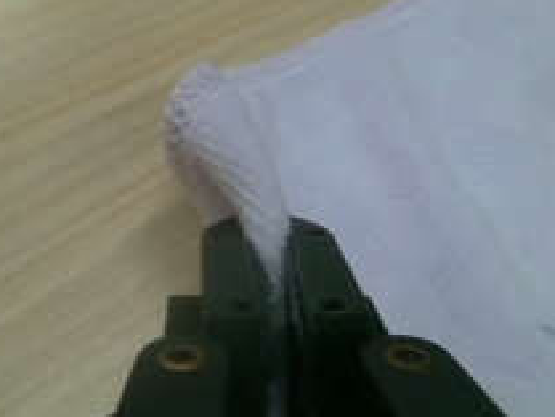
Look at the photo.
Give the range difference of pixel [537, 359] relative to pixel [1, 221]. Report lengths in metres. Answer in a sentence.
Pixel [537, 359] sits 0.021 metres further back.
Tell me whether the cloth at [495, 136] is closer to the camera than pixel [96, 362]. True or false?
False
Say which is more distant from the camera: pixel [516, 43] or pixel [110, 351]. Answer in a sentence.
Pixel [516, 43] is deeper.
